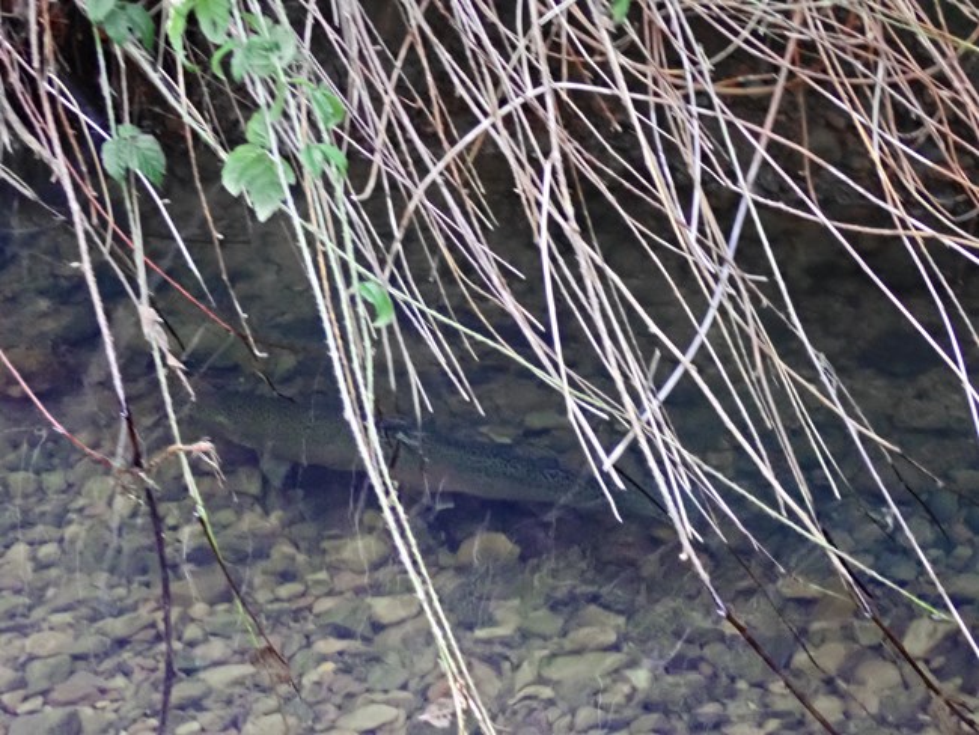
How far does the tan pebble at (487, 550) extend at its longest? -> ~0.08m
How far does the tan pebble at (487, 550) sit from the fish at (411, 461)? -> ~0.15m
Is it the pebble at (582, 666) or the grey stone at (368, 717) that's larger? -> the pebble
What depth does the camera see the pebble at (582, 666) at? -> ~1.78m
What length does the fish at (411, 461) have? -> ~0.60m
